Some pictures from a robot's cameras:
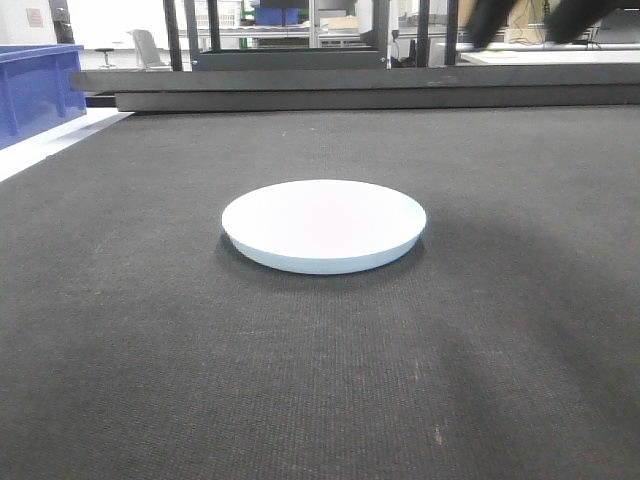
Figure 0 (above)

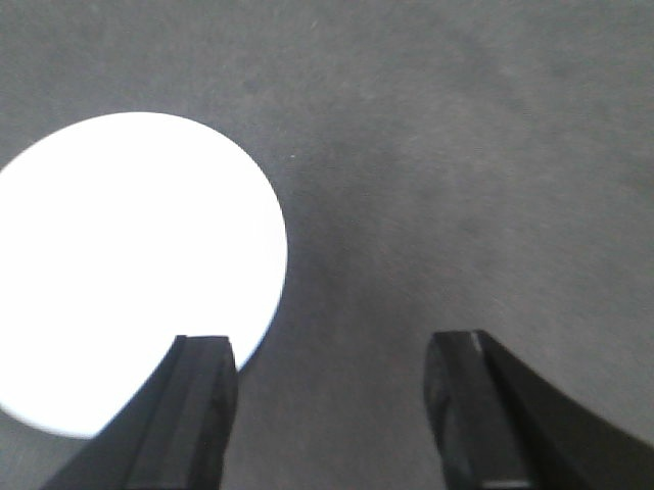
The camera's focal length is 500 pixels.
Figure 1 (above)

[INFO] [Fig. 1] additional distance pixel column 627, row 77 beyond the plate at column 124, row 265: 7 cm
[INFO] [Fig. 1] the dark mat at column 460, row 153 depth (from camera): 34 cm
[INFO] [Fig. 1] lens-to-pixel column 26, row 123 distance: 34 cm
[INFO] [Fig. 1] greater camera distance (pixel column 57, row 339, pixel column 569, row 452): Pixel column 57, row 339
